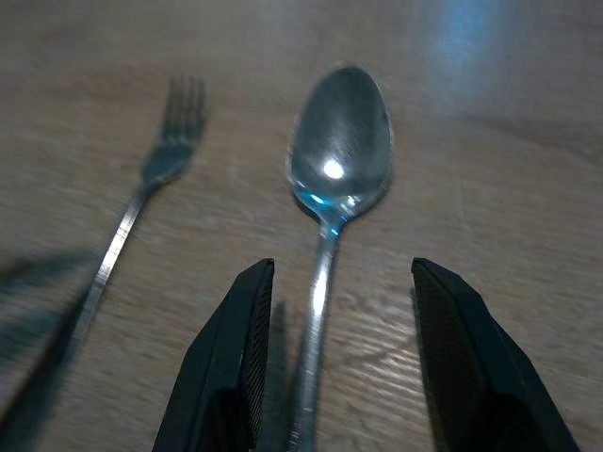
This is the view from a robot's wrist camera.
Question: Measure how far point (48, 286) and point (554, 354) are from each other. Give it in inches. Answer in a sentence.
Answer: Measured point to point, point (48, 286) and point (554, 354) are 6.4 inches apart.

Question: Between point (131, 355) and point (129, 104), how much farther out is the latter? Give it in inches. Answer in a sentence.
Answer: From the camera, point (129, 104) is more distant than point (131, 355) by 3.3 inches.

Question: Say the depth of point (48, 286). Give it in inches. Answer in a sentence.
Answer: From where the picture was taken, point (48, 286) is about 5.3 inches away.

